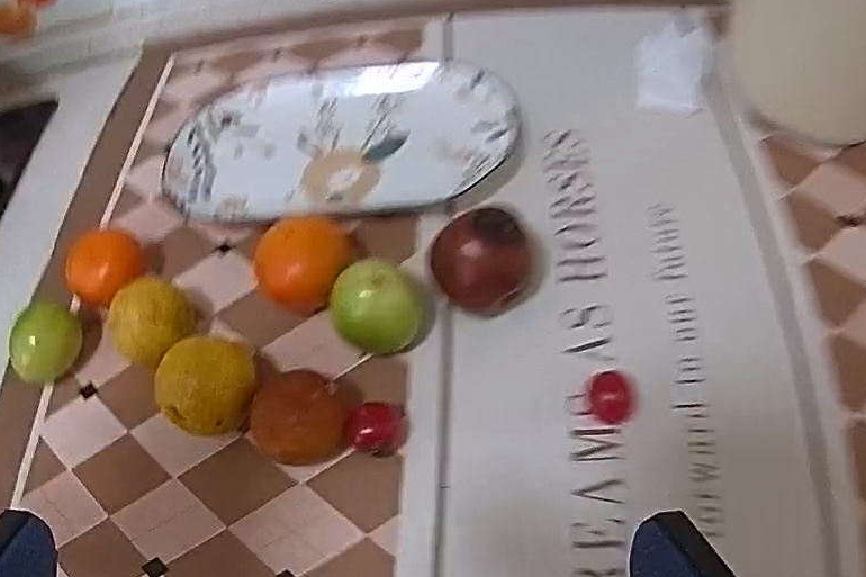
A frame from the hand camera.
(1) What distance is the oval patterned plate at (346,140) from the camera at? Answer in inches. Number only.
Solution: 21.4
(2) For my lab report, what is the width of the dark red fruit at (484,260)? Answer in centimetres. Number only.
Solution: 6.5
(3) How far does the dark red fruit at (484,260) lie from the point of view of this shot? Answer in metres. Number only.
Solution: 0.397
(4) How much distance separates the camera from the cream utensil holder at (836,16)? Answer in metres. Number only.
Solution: 0.354
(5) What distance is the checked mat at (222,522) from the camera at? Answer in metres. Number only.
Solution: 0.401
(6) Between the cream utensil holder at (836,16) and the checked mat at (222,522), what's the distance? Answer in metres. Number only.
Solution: 0.529
